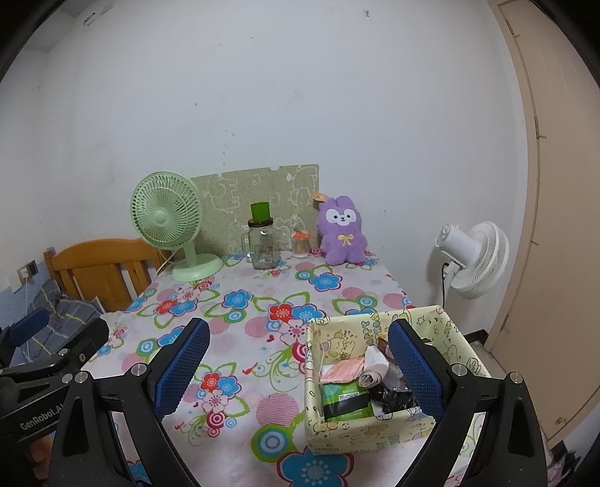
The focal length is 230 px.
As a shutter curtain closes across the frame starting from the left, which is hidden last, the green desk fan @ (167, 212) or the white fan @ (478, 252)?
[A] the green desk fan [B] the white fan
B
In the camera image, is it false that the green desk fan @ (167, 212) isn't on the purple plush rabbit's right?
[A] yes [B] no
B
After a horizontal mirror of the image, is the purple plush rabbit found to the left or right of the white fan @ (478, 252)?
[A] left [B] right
B
